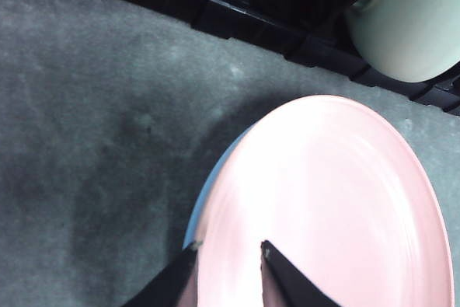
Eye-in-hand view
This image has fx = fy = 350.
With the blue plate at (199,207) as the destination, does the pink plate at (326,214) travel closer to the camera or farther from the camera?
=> closer
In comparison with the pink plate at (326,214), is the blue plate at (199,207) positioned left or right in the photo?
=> left
